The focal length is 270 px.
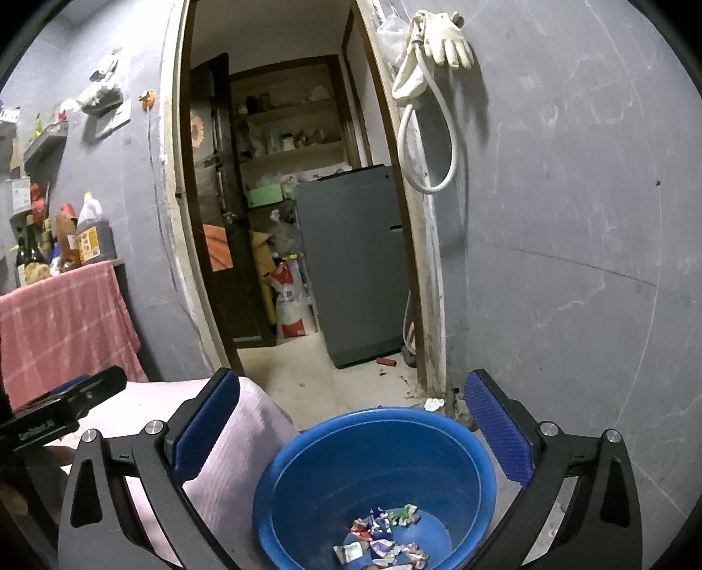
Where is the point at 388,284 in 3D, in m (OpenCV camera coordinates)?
(0.176, -0.034, 1.183)

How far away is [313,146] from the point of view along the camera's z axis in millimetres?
1816

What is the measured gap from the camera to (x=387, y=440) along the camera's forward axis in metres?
0.356

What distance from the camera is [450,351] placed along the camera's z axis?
870 mm

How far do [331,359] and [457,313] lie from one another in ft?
2.492

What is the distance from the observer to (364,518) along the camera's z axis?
382 millimetres

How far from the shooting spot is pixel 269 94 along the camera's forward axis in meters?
1.648

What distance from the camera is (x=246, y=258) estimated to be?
59.65 inches

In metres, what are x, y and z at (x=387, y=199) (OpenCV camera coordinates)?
(0.168, -0.400, 1.102)

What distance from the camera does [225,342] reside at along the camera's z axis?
83.8cm

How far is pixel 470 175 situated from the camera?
629 mm

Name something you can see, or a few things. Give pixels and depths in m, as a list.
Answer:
- bucket [307, 443]: 0.331 m

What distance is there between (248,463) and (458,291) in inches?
29.68

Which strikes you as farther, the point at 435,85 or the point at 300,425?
the point at 300,425

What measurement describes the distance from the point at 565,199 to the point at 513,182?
0.154m

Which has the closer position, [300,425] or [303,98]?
[300,425]

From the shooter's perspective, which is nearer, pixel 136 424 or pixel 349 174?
pixel 136 424

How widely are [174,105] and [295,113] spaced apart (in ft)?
4.567
